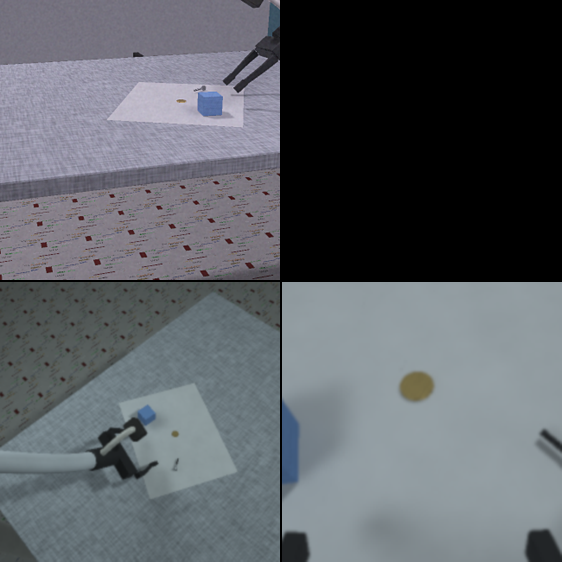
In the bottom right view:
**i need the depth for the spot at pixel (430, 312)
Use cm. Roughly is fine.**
It's 28 centimeters away.

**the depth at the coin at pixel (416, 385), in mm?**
Depth: 245 millimeters.

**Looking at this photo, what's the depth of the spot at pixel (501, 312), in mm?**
Depth: 273 millimeters.

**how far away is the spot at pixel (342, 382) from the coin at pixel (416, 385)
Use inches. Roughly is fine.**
~2 inches

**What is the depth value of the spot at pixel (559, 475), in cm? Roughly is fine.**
The depth is 21 centimeters.

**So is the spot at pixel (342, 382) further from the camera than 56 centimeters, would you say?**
No.

